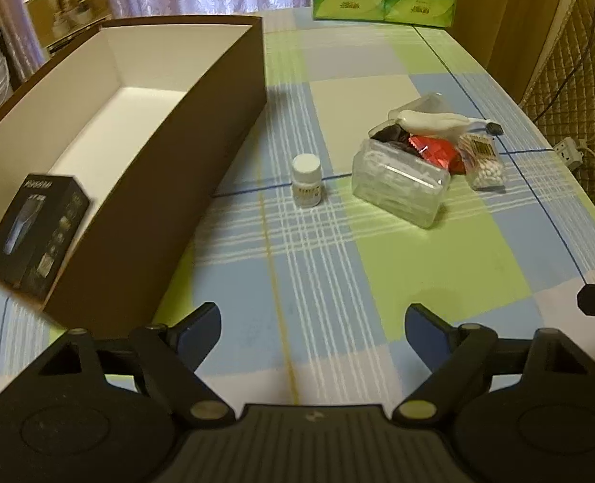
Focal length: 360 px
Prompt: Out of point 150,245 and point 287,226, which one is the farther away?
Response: Point 287,226, by depth.

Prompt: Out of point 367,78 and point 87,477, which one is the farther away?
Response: Point 367,78, by depth.

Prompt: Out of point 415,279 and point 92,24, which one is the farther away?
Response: Point 92,24, by depth.

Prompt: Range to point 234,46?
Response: It's roughly 0.288m from the lens.

